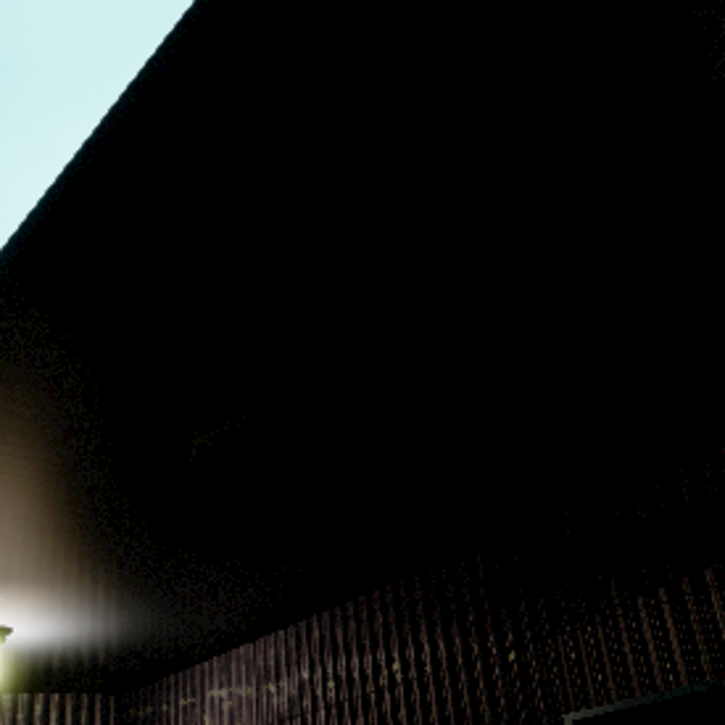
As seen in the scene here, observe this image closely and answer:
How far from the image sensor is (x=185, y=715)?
28.0ft

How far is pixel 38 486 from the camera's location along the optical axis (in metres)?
4.61

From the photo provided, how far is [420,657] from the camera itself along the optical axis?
6376mm

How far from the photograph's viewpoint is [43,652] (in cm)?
756

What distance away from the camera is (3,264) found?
312cm

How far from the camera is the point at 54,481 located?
4578 millimetres
